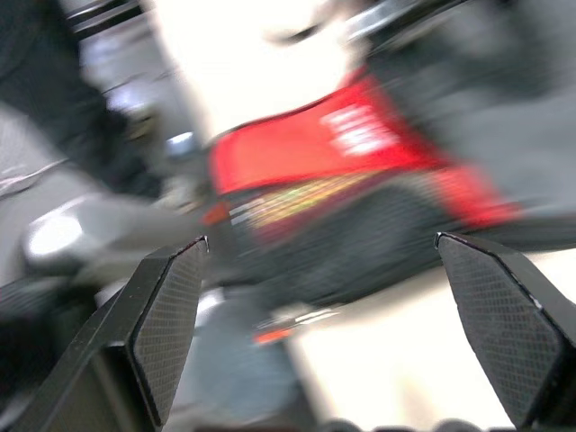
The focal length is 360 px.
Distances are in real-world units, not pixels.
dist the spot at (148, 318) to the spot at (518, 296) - 7.1 cm
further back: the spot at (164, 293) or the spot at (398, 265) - the spot at (398, 265)
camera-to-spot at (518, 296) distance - 6.8 cm
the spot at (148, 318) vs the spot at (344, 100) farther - the spot at (344, 100)
